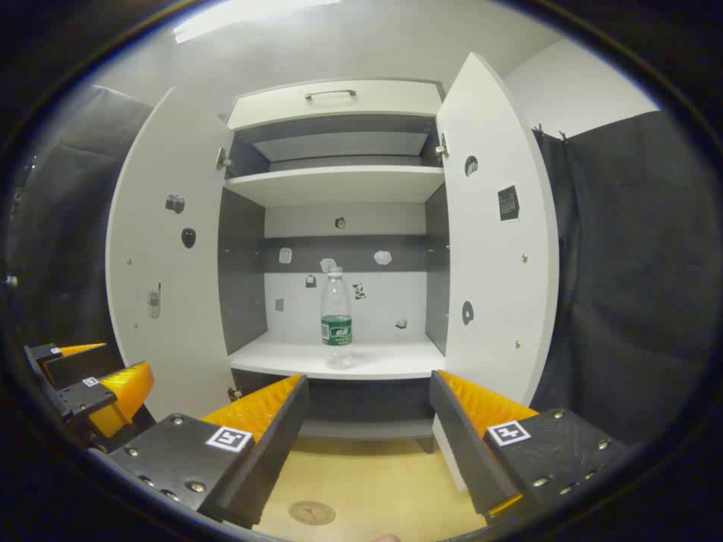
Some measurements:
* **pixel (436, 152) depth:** 413 mm
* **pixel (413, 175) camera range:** 451 mm
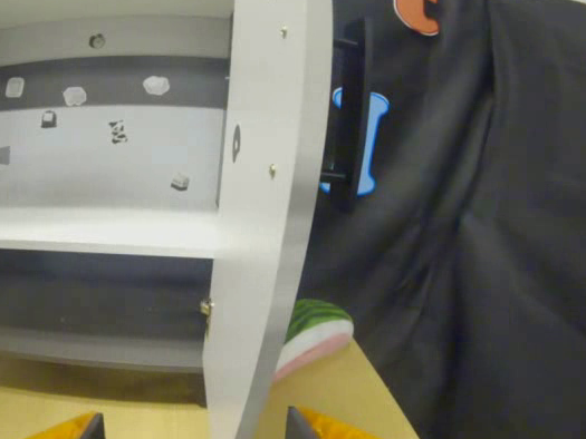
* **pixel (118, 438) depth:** 431 mm
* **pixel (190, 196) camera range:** 666 mm
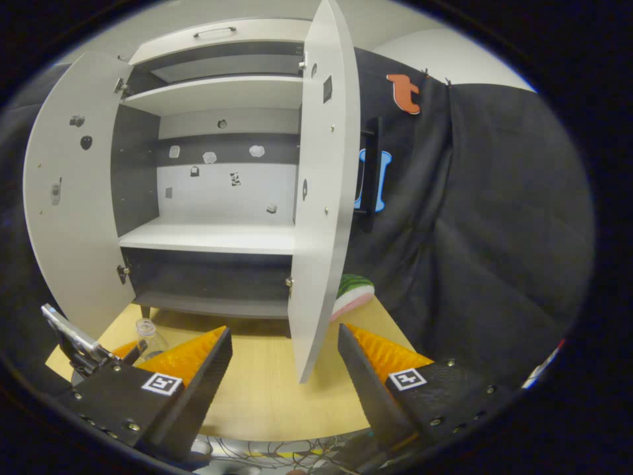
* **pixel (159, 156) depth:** 517 mm
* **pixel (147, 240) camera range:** 389 mm
